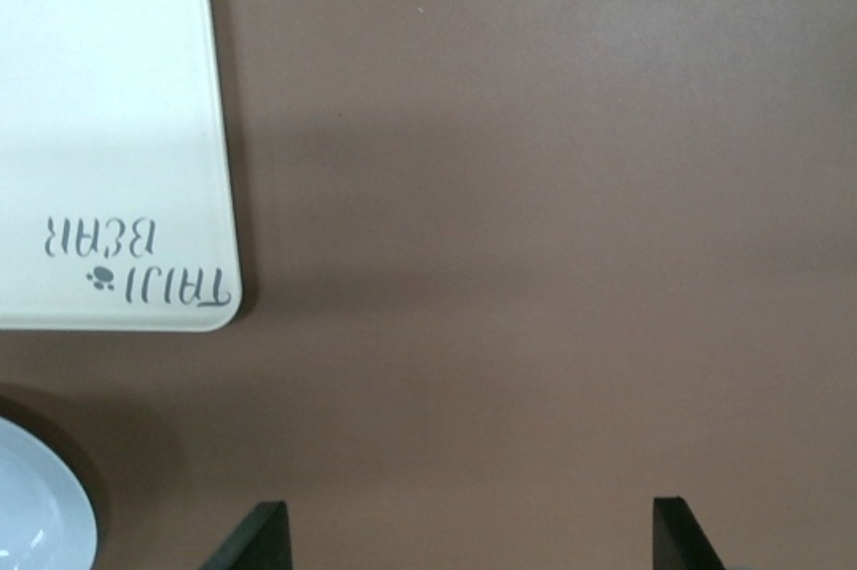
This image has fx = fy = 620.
> Tell me the along-axis distance from the gripper's tips to the plate located at (x=118, y=238).
30.4 centimetres
> The plate located at (x=118, y=238), relative to the gripper: left side or right side?
left
> How far above or below the gripper's pointing line is the plate located at (x=118, y=238) in the wrist camera image?
6.0 centimetres up
